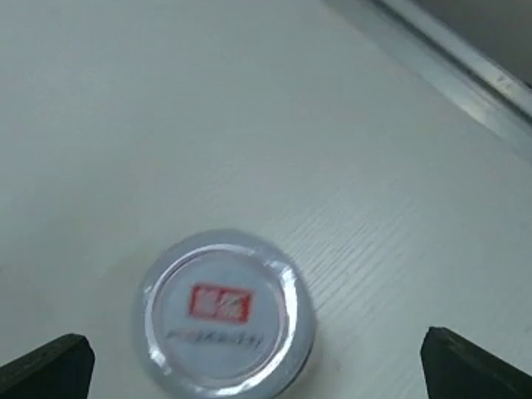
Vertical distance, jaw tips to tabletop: 13.9 centimetres
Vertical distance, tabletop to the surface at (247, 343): 9.6 centimetres
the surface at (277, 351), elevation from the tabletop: 9.6 centimetres
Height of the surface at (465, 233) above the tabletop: 0.0 centimetres
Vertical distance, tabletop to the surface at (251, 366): 9.5 centimetres
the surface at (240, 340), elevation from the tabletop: 9.6 centimetres
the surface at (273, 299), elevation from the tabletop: 9.6 centimetres
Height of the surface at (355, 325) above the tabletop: 0.0 centimetres
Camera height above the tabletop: 28.8 centimetres
